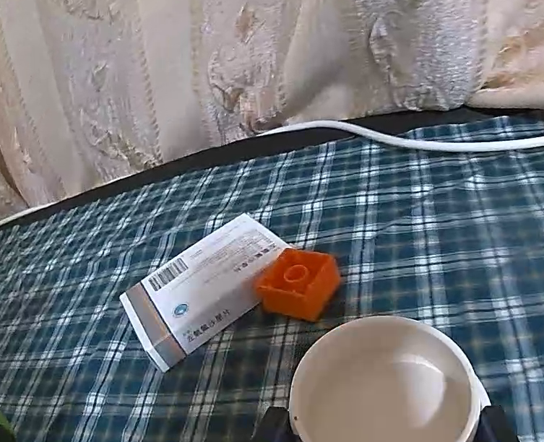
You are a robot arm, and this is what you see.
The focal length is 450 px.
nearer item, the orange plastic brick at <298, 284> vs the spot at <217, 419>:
the spot at <217, 419>
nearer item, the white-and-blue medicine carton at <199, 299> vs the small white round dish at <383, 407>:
the small white round dish
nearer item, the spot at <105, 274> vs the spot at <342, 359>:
the spot at <342, 359>
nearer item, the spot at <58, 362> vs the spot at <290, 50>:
the spot at <58, 362>
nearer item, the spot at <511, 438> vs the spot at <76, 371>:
the spot at <511, 438>
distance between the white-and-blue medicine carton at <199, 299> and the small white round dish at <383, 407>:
15.5cm
